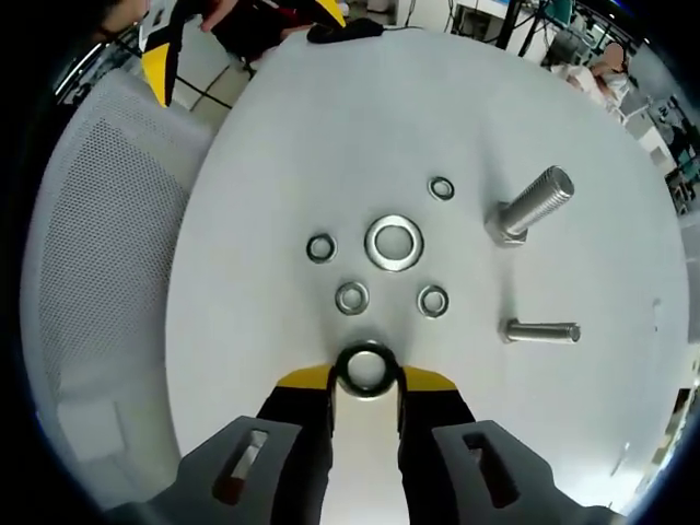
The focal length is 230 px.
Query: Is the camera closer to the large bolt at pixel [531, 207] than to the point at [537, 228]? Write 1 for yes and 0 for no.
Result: 1
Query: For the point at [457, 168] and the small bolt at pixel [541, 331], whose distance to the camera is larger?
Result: the point at [457, 168]
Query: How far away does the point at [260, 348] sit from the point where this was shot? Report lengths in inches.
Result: 5.1 inches
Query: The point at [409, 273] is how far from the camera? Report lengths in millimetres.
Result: 136 millimetres
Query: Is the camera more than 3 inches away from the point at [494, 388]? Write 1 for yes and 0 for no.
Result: 1
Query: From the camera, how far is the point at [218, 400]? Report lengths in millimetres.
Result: 122 millimetres
